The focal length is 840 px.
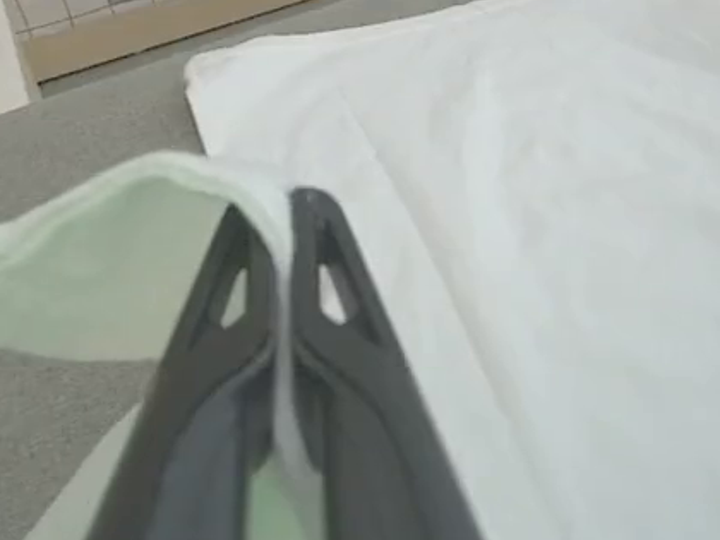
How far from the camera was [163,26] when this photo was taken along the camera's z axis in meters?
0.976

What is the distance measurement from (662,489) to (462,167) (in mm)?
153

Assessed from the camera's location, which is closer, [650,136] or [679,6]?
[650,136]

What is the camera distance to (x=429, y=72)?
0.425 metres

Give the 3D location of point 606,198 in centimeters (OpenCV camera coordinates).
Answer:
(10.4, -3.2, 37.1)

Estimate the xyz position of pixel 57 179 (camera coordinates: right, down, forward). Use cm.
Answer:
(-14.8, -4.4, 39.5)

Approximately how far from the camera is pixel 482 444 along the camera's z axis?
0.310 meters

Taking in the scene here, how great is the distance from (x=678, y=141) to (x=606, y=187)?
0.045 m

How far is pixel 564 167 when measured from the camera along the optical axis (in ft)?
1.253

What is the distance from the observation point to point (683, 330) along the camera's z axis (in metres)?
0.335

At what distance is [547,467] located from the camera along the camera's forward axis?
12.02 inches

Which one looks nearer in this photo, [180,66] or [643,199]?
[643,199]

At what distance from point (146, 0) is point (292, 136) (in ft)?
2.077

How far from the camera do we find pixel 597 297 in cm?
34.3

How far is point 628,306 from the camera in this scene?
0.341m

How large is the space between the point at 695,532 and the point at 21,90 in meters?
0.679

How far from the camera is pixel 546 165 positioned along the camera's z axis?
0.383m

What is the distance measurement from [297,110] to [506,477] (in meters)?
0.200

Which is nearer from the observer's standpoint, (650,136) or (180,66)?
(650,136)

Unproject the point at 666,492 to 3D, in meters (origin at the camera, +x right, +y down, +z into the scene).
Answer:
(0.100, 0.072, 0.301)

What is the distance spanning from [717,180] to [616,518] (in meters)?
0.159
